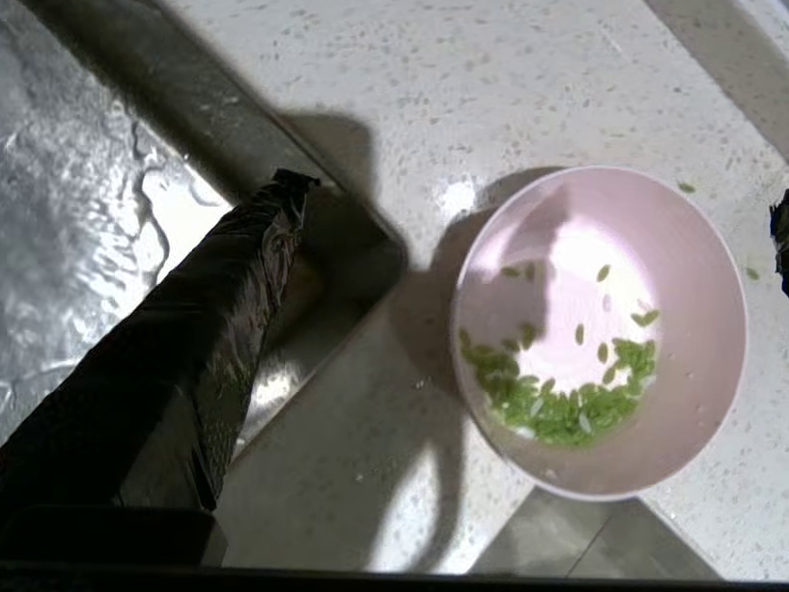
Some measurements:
Question: Width of the bowl please.
Answer: The bowl is roughly 0.117 meters across.

Question: How far away does the bowl sit from the point where this was shot?
Answer: The depth of the bowl is 0.268 meters.

